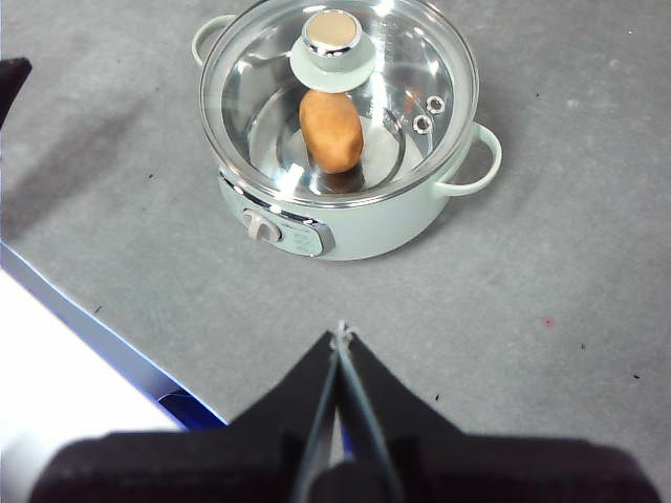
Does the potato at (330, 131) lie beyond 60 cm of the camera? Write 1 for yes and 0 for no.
0
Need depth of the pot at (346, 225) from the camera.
Close to 39.8 cm.
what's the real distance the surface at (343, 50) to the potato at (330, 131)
Just about 8.6 cm.
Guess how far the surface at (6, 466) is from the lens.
I'd estimate 43.2 cm.
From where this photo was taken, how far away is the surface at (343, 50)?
35.5 cm from the camera.
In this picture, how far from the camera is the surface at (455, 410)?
I'd say 43.8 cm.
